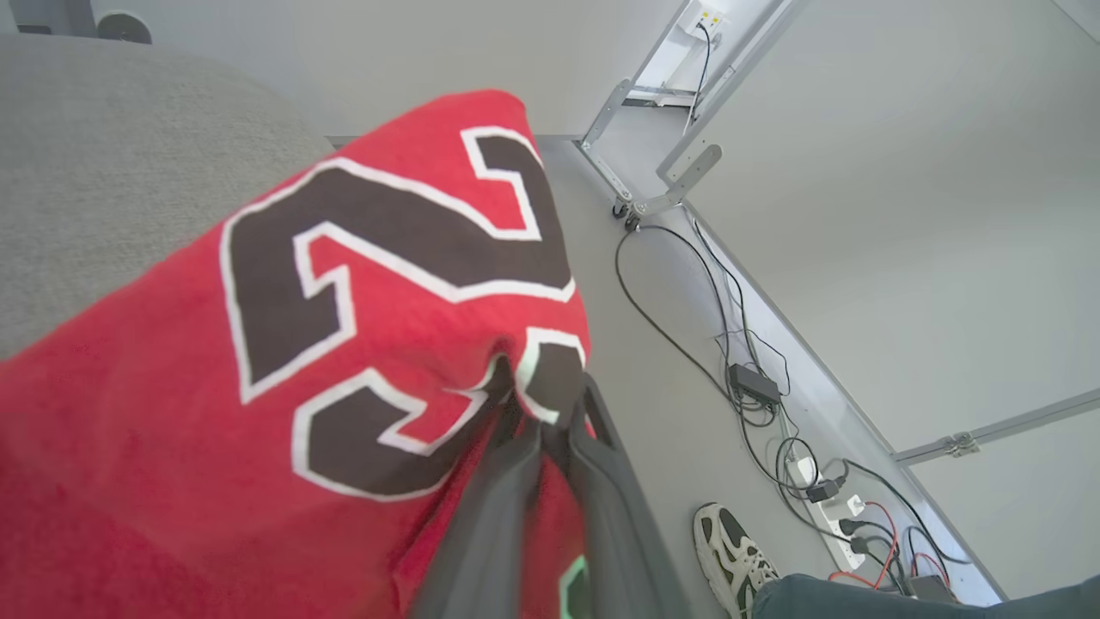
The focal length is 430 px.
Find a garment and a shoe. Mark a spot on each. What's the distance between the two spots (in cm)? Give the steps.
Garment: at (800, 596), depth ≈ 54.3 cm
Shoe: at (739, 570), depth ≈ 60.7 cm
Gap in the image plane ≈ 5.4 cm
Depth gap = 60.7 - 54.3 = 6.4 cm
Straight-line distance = √(gap in the image plane² + depth gap²) = √(5.4² + 6.4²) = 8.4 cm
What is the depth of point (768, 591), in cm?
58.0
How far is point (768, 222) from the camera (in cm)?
98.6
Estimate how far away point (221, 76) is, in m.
0.304
